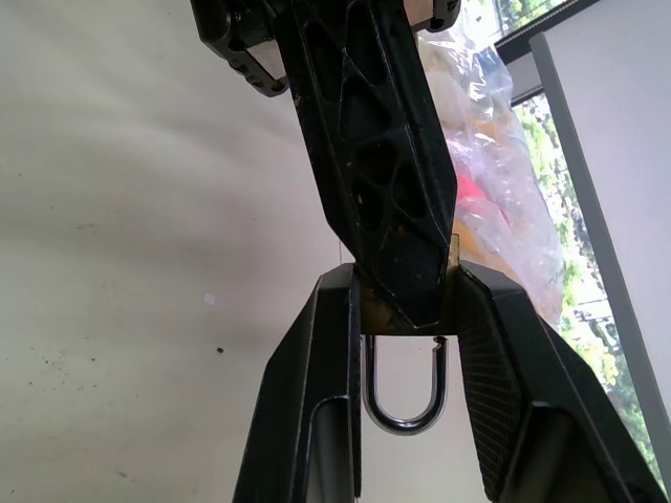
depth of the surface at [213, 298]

20.1 cm

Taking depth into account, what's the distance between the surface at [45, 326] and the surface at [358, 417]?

13.2 cm

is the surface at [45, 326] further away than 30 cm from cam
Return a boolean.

false

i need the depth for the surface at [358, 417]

6.4 cm

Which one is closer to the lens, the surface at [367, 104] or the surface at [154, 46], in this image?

the surface at [367, 104]

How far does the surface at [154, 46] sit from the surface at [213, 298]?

14.8 cm

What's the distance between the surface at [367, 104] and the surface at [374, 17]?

1.8 cm

